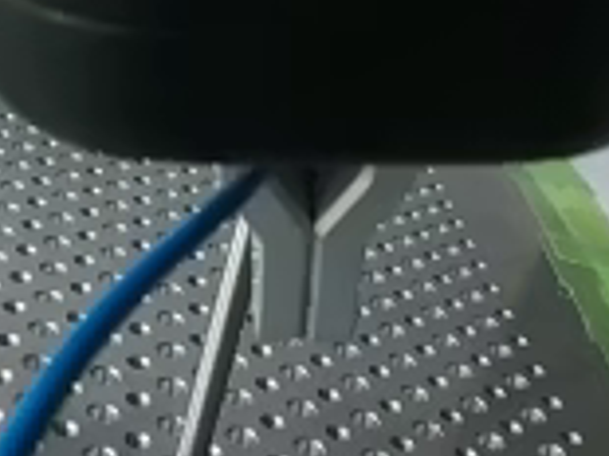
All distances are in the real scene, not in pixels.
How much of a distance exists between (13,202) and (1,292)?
0.225ft

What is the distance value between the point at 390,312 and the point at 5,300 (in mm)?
141

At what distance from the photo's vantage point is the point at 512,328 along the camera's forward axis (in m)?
0.447

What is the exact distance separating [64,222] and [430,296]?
5.50 inches

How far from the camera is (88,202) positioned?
0.449m

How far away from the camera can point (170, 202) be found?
0.469 meters

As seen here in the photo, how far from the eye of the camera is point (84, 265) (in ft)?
1.321

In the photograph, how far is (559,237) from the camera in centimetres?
54.6

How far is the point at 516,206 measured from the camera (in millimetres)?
571

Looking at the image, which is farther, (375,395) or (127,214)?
(127,214)

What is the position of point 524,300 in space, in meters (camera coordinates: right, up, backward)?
(0.085, -0.028, -0.472)

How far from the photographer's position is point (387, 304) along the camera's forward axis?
0.441 m

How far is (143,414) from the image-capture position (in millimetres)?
333

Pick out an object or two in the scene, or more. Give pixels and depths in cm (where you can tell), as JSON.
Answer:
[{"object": "blue cable", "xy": [17, 430]}, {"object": "thin post", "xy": [206, 391], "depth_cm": 27.7}]

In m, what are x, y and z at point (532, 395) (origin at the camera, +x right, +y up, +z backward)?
(0.076, -0.056, -0.404)

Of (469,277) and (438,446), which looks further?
(469,277)

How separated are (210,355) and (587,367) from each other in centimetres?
20.2
